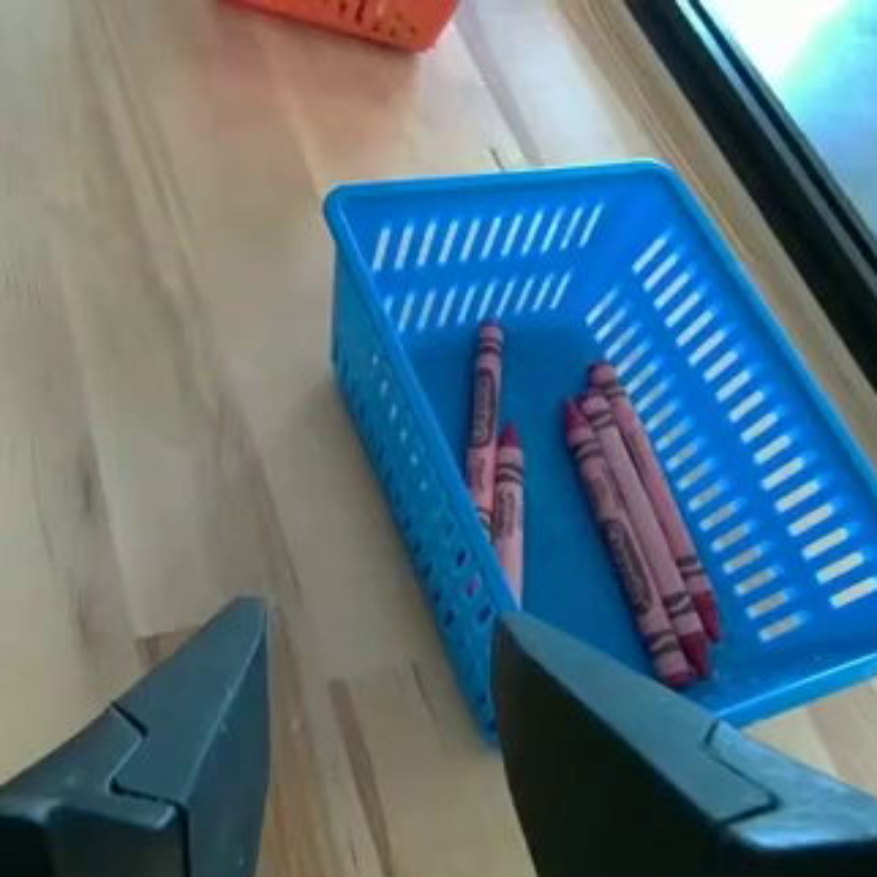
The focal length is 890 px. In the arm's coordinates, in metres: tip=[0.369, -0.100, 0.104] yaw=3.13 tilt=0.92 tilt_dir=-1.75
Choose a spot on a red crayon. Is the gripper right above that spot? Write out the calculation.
Red crayon: at (606, 505)
Spot straight below the gripper: (267, 816)
Error right in the image ≈ 0.094 m
Error up in the image ≈ 0.088 m
Image right, in the arm's axes = (cos(yaw), sin(yaw)) = (cos(3.13), sin(3.13)) = (-1.000, 0.012)
Image up, in the arm's axes = (-sin(yaw), cos(yaw)) = (-0.012, -1.000)
Move = error right * image right + error up * image up = 0.094 * (-1.000, 0.012) + 0.088 * (-0.012, -1.000) = (-0.095, -0.087) m
Target = tip + move = (0.369, -0.100) + (-0.095, -0.087) = (0.274, -0.187) m
Distance to move = sqrt((-0.095)^2 + (-0.087)^2) = 0.129 m
Lined up (within 0.02 m)? 0.129 >= 0.02, so no
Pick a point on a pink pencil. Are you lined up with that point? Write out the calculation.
Pink pencil: at (665, 573)
Spot straight below the gripper: (267, 816)
Error right in the image ≈ 0.108 m
Error up in the image ≈ 0.067 m
Image right, in the arm's axes = (cos(yaw), sin(yaw)) = (cos(3.13), sin(3.13)) = (-1.000, 0.012)
Image up, in the arm's axes = (-sin(yaw), cos(yaw)) = (-0.012, -1.000)
Move = error right * image right + error up * image up = 0.108 * (-1.000, 0.012) + 0.067 * (-0.012, -1.000) = (-0.109, -0.066) m
Target = tip + move = (0.369, -0.100) + (-0.109, -0.066) = (0.260, -0.166) m
Distance to move = sqrt((-0.109)^2 + (-0.066)^2) = 0.127 m
Lined up (within 0.02 m)? 0.127 >= 0.02, so no
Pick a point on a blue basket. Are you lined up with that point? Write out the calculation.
Blue basket: at (581, 254)
Spot straight below the gripper: (267, 816)
Error right in the image ≈ 0.086 m
Error up in the image ≈ 0.163 m
Image right, in the arm's axes = (cos(yaw), sin(yaw)) = (cos(3.13), sin(3.13)) = (-1.000, 0.012)
Image up, in the arm's axes = (-sin(yaw), cos(yaw)) = (-0.012, -1.000)
Move = error right * image right + error up * image up = 0.086 * (-1.000, 0.012) + 0.163 * (-0.012, -1.000) = (-0.088, -0.162) m
Target = tip + move = (0.369, -0.100) + (-0.088, -0.162) = (0.281, -0.262) m
Distance to move = sqrt((-0.088)^2 + (-0.162)^2) = 0.184 m
Lined up (within 0.02 m)? 0.184 >= 0.02, so no
